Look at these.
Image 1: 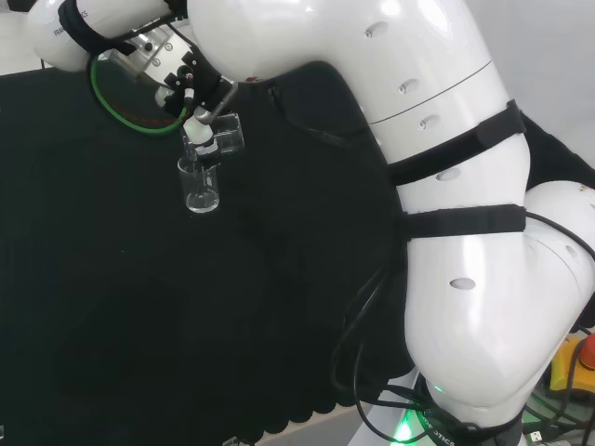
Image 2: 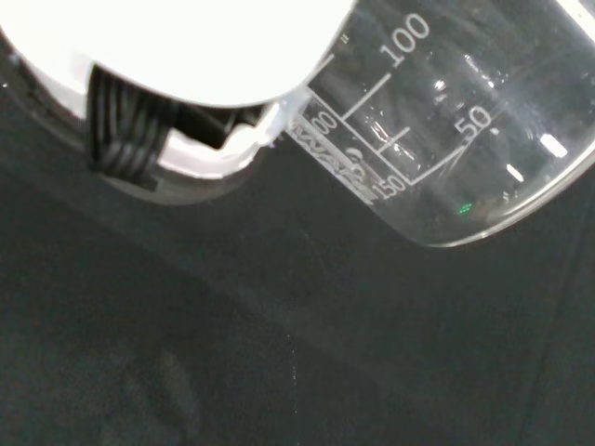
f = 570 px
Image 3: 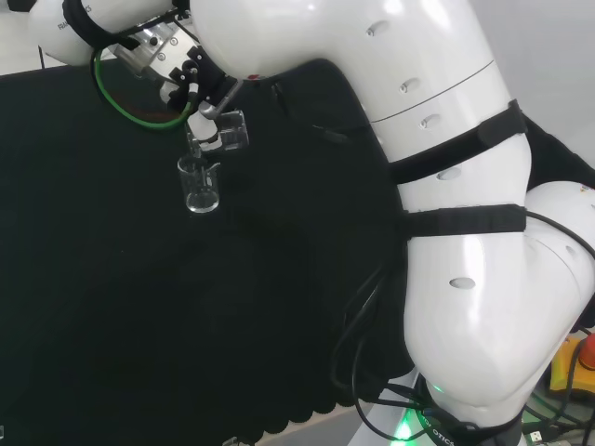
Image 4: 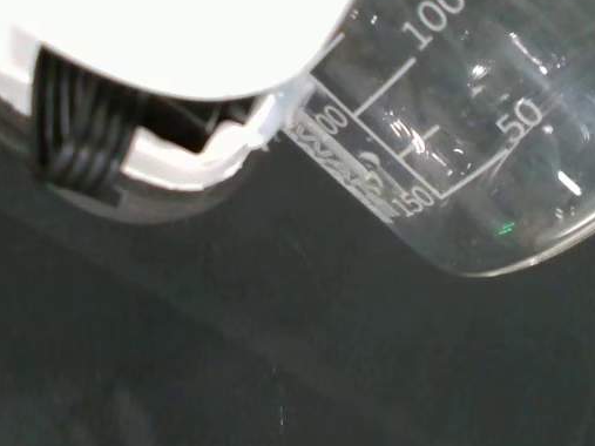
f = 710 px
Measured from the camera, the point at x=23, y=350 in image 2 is 22.2 centimetres away.
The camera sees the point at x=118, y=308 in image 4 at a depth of 25.5 centimetres.
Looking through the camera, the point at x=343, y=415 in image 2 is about 28.7 centimetres away.
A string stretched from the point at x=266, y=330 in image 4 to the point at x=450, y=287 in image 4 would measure 9.3 centimetres.
